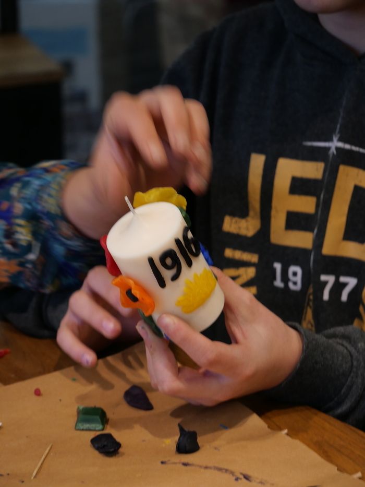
Distance (the red wax piece on candle near <109, 259>, the green wax block near <90, 418>) (cm): 13
the green wax block near <90, 418> depth (cm): 74
measured depth of the yellow wax flower near <159, 197> (cm): 71
depth to the red wax piece on candle near <109, 259> (cm): 69
the wooden skewer near <41, 461> distance from lens (cm): 70
measured depth of point <308, 272> (cm): 95
